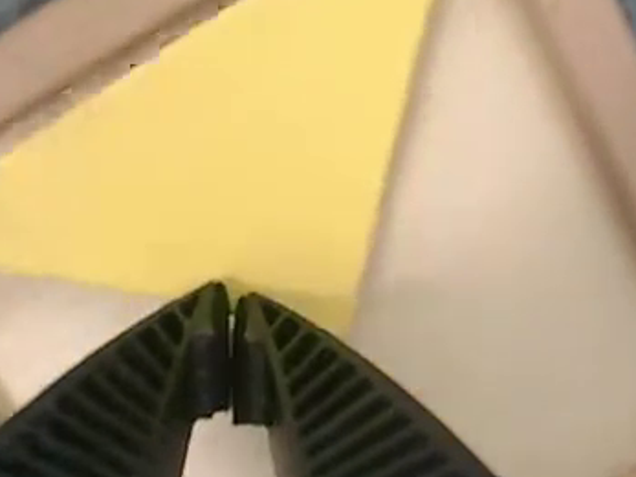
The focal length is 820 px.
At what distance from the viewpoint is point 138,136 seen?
0.112 meters

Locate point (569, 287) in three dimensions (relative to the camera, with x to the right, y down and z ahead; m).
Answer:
(0.039, 0.008, 0.132)

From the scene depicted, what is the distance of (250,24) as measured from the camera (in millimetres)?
110

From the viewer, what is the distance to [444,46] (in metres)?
0.120

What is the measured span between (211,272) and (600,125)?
60mm

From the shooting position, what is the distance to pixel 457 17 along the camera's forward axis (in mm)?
119

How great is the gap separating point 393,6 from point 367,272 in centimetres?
4.1

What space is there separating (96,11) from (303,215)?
40mm

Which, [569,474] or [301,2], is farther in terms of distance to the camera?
[569,474]

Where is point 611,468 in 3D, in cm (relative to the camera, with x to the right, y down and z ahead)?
(4.8, 3.8, 14.1)

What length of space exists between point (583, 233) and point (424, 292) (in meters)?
0.026

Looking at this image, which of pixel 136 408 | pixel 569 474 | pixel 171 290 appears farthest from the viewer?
pixel 569 474

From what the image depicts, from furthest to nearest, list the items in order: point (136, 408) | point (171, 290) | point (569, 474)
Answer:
point (569, 474) > point (171, 290) > point (136, 408)

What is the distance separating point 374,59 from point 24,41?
4.7 centimetres

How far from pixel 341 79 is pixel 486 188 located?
3.0 centimetres

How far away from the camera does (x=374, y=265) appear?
129 millimetres

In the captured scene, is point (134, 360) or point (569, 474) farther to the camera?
point (569, 474)

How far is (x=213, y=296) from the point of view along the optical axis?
0.116 metres

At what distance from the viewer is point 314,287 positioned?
123mm

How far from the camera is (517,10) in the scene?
11.9cm

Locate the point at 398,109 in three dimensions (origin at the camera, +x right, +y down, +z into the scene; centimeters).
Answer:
(1.1, -1.8, 11.5)

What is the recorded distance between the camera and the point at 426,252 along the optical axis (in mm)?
129
